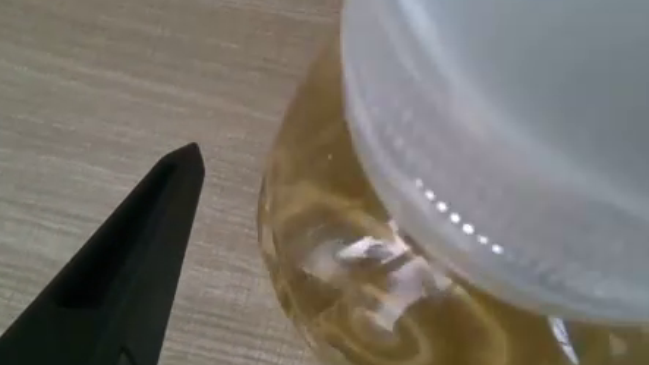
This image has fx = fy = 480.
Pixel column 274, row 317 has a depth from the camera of 0.189 m.
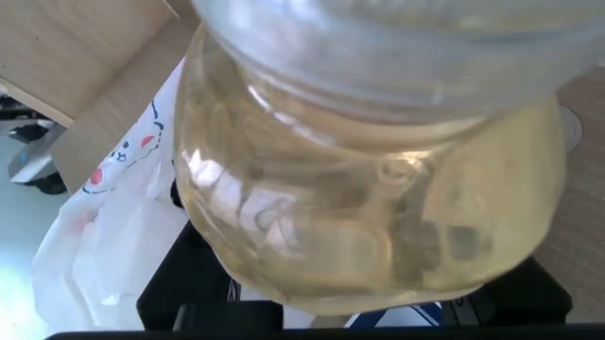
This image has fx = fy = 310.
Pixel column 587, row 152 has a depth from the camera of 0.249 m.
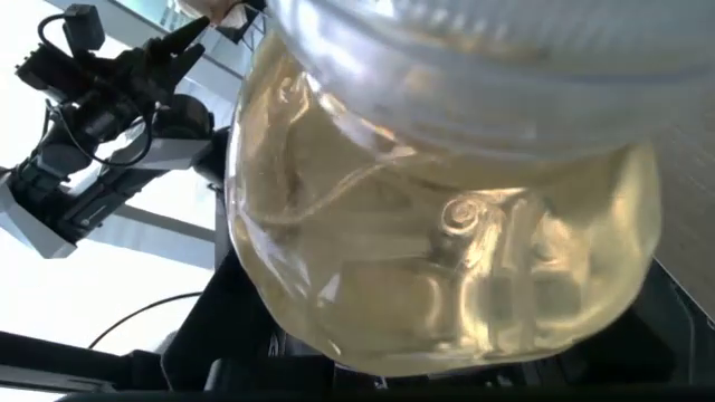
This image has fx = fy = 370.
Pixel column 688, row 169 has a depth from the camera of 0.332 m.
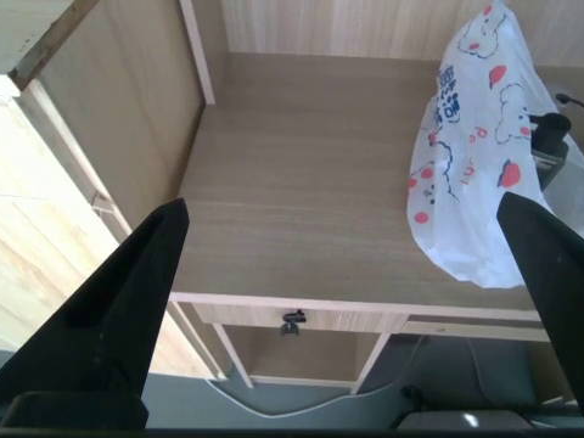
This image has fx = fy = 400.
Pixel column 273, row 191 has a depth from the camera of 0.555 m.
